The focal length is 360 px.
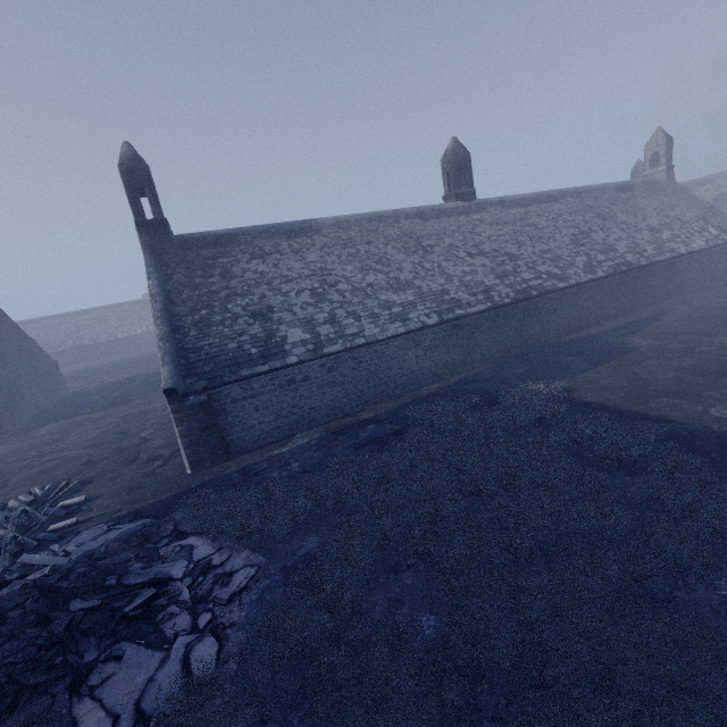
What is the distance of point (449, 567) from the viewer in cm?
666

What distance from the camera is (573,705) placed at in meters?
4.29

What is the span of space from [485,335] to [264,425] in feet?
38.2

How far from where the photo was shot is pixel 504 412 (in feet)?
41.2

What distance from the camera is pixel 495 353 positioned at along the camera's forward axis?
62.3ft

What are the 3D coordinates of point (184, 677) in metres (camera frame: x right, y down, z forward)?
(-2.76, 4.84, 5.60)

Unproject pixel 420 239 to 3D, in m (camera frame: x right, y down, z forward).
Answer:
(3.33, -7.21, 21.08)

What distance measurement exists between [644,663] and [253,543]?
7.44 metres

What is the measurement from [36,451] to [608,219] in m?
38.7

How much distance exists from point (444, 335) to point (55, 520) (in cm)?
1619

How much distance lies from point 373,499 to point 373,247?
14.5 m

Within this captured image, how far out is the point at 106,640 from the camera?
6.29 metres

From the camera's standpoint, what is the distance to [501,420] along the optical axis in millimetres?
12148

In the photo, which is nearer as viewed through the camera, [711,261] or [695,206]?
[711,261]

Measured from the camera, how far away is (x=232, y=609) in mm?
6910

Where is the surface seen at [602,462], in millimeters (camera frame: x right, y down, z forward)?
(6033, 2508, 9172)

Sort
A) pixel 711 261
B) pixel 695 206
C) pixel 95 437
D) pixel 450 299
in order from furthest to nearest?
pixel 695 206 > pixel 711 261 > pixel 95 437 > pixel 450 299

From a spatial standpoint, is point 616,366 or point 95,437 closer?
point 616,366

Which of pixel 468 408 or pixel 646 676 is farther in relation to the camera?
pixel 468 408

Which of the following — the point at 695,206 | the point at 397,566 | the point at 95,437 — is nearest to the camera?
the point at 397,566

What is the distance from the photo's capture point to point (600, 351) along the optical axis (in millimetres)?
17453

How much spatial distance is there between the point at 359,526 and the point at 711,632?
567 cm

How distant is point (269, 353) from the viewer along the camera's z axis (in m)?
14.3
